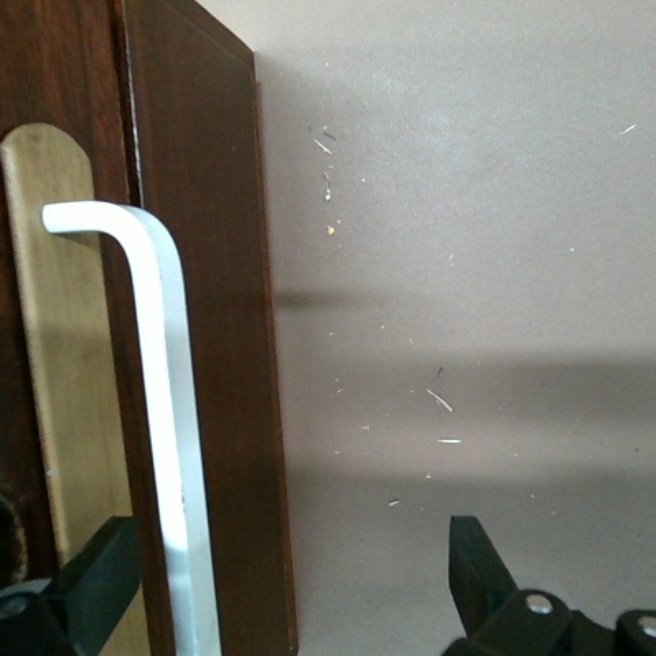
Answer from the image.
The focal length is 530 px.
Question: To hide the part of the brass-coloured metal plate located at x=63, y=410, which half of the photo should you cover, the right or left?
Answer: left

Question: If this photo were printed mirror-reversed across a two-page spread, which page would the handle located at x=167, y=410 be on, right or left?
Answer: right

